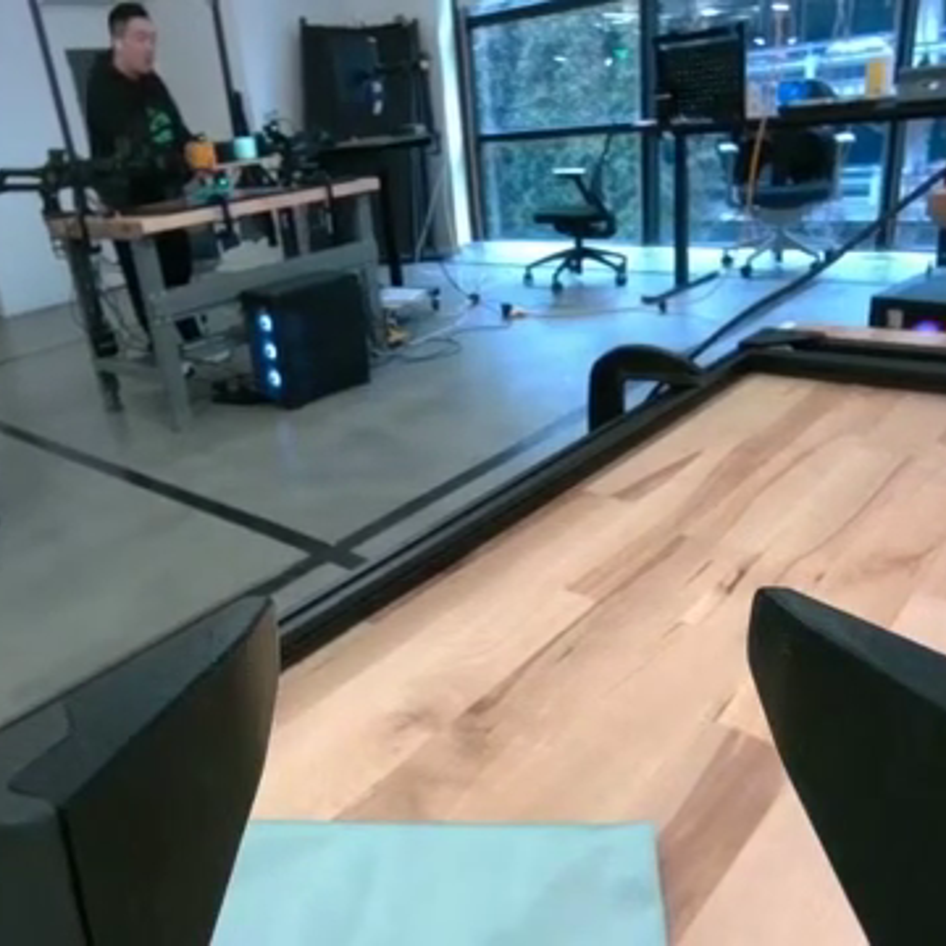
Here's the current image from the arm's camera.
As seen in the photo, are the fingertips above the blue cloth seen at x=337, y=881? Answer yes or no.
Yes
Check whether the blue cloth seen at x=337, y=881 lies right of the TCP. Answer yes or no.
No
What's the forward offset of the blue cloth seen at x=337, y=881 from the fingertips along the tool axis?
5.4 inches
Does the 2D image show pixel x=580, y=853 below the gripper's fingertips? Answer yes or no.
Yes
